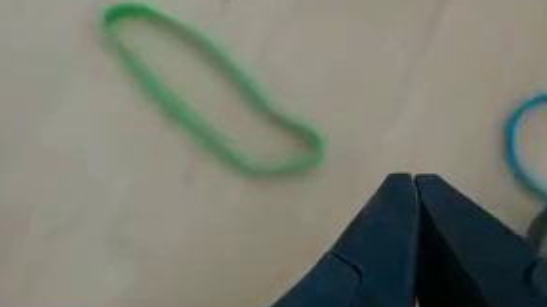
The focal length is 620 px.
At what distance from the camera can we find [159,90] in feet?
0.622

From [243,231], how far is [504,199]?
8.1 cm

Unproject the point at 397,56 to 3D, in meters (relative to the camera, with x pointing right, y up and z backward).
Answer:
(0.041, 0.032, -0.197)

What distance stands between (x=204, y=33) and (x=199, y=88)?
0.018 metres

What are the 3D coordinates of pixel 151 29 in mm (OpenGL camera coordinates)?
(-37, 39, -194)

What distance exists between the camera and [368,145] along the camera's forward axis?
190 millimetres

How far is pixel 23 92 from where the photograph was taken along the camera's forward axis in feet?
0.618

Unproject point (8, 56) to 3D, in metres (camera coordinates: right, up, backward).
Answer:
(-0.078, 0.029, -0.190)

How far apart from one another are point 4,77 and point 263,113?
0.252ft

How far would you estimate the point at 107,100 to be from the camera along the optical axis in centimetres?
18.9

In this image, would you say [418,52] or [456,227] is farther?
[418,52]

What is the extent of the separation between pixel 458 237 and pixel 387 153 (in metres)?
0.112

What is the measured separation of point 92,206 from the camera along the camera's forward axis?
18.2 cm

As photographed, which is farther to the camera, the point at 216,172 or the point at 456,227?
the point at 216,172

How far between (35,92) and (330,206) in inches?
3.68

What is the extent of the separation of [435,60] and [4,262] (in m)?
0.140

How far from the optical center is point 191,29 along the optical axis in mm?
194

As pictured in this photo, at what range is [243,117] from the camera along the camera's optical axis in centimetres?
19.0

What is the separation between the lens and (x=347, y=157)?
0.189 meters

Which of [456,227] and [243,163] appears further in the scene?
[243,163]

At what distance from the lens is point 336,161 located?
0.188 m
